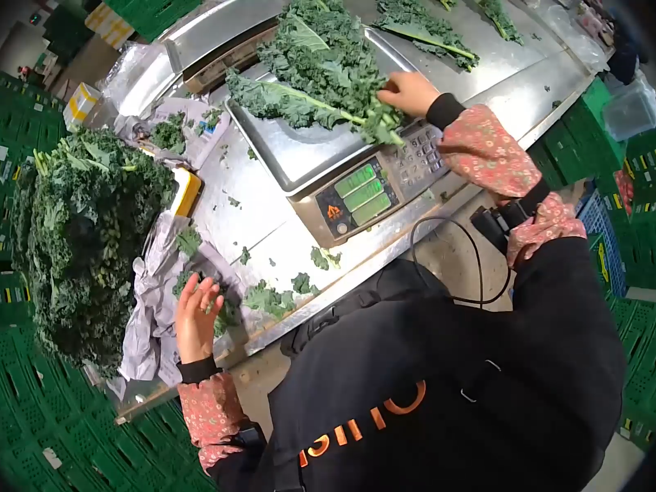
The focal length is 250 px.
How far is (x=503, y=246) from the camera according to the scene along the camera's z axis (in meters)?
0.275

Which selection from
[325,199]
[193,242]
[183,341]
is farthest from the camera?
[193,242]

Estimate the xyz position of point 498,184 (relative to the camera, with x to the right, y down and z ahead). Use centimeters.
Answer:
(19.2, -7.0, 23.1)

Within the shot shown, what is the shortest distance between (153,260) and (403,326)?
1.656ft

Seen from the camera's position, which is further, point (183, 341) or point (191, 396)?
point (183, 341)

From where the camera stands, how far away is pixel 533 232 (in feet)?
0.674

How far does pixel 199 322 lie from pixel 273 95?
1.325ft

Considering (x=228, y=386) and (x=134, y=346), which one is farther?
(x=134, y=346)

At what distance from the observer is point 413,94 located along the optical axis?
0.280 m

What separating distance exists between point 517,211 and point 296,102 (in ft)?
1.161

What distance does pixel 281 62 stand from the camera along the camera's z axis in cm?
36.3

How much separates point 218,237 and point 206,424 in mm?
369

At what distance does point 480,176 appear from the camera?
25.0cm

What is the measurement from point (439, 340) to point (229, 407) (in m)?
0.324

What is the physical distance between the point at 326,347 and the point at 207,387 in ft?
0.627

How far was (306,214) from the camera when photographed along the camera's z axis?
1.394 ft

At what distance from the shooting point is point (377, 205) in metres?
0.445

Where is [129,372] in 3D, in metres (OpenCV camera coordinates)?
(-0.512, 0.326, 0.440)

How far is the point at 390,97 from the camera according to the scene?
314mm

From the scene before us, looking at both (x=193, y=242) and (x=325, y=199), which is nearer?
(x=325, y=199)

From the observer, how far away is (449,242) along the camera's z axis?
1262 mm

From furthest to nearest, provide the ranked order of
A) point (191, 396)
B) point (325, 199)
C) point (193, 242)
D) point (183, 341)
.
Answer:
point (193, 242) → point (325, 199) → point (183, 341) → point (191, 396)

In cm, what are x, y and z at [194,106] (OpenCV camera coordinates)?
(-34.3, -36.8, 51.8)
